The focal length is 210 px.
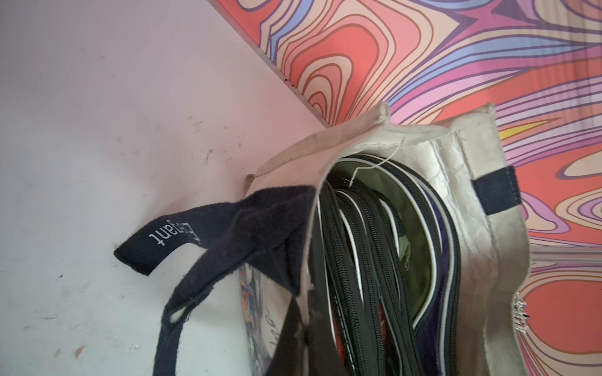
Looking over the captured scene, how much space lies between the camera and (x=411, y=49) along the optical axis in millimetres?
333

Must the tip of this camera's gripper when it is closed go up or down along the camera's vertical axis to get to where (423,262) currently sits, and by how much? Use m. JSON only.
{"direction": "down", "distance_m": 0.021}

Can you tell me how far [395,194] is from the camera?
0.22m

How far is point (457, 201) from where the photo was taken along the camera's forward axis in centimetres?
21.6

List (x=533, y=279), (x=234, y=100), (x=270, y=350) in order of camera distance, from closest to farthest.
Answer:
(x=270, y=350), (x=234, y=100), (x=533, y=279)

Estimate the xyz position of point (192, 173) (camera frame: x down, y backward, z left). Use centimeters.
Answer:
(-1.3, -25.7, 13.3)

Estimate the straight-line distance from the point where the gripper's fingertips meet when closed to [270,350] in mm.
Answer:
109

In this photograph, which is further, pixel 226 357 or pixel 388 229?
pixel 226 357

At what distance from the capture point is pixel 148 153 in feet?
0.76

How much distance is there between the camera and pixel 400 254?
21.7 centimetres

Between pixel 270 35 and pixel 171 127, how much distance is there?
0.24 m

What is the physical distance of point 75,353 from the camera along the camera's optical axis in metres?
0.17

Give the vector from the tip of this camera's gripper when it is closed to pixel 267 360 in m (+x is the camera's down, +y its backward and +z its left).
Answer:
(0.093, -0.088, 0.030)

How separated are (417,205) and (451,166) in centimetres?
5.1

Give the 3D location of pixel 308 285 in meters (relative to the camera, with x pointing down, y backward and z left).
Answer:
(0.037, -0.083, -0.003)

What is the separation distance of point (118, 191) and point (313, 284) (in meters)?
0.21

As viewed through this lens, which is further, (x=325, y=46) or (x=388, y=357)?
(x=325, y=46)

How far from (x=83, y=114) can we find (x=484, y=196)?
1.296 ft

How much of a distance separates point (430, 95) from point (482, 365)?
0.36 meters

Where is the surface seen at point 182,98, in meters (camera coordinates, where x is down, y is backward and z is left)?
(-0.104, -0.268, 0.152)

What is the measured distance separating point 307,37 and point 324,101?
0.12 meters

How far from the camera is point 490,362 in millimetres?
191

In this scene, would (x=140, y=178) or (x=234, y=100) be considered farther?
(x=234, y=100)

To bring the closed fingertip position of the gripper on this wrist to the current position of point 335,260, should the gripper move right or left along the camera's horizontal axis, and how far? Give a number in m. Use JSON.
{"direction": "right", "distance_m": 0.025}

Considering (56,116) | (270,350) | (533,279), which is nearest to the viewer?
(270,350)

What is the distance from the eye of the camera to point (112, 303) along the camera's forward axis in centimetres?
18.9

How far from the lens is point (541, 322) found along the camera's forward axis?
56.0cm
